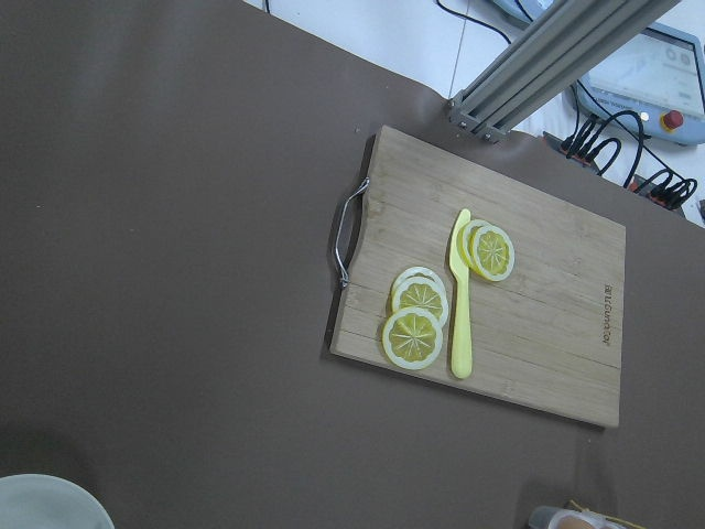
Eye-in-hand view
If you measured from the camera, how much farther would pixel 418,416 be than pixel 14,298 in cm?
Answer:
9.7 cm
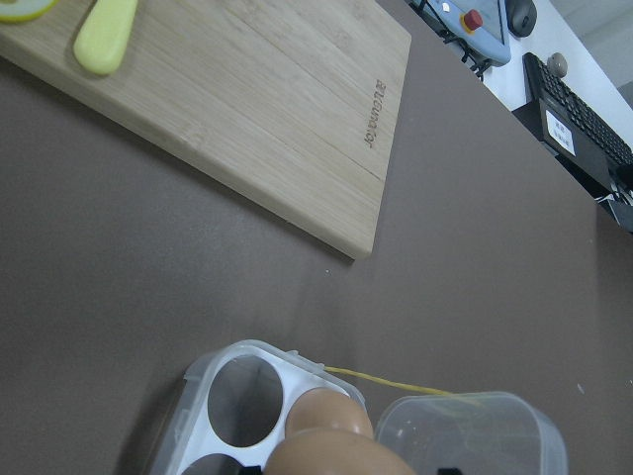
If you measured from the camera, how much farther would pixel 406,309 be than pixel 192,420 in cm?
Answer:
15.2 cm
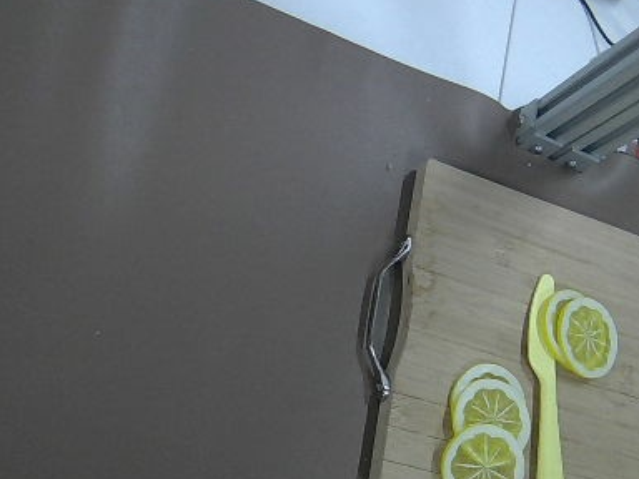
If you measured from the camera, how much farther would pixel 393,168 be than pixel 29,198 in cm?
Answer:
10.9 cm
